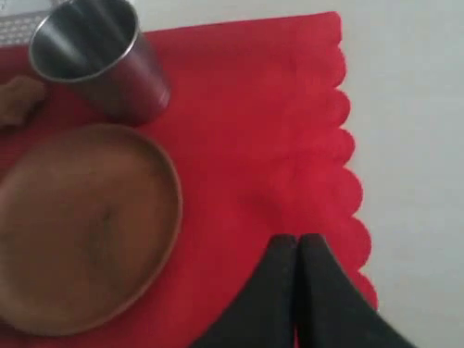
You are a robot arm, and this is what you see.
- the cup near (89, 47) horizontal side vs hand: Left.
- hand-cam up/down offset from the tool axis to the cup near (89, 47): 1.9 centimeters up.
- the cup near (89, 47) forward distance from tips along the approach axis: 25.0 centimeters.
